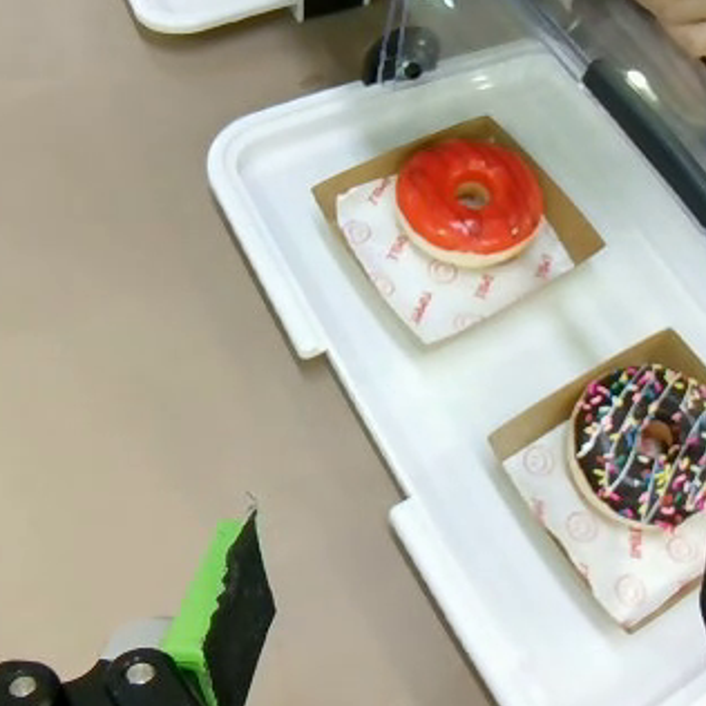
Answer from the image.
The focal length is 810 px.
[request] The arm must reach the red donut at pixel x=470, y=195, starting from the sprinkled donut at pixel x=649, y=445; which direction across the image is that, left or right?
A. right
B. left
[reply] B. left
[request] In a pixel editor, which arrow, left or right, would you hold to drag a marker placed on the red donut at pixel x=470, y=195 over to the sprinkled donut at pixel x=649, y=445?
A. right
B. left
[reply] A. right
